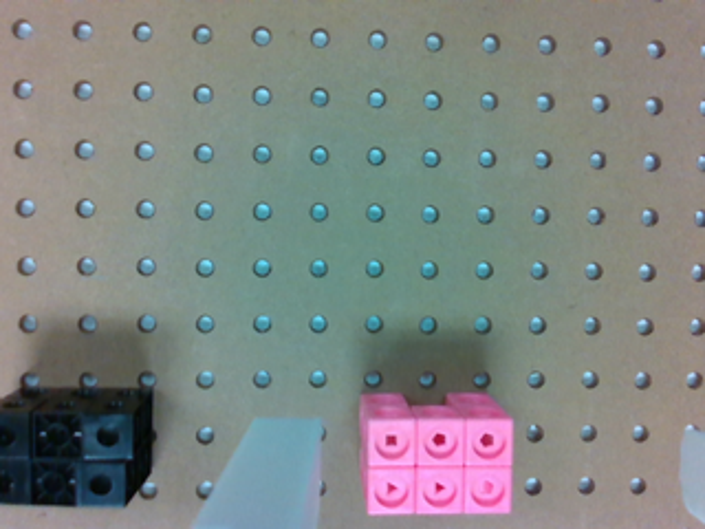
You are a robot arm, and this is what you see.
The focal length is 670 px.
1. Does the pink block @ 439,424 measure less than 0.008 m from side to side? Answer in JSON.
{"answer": false}
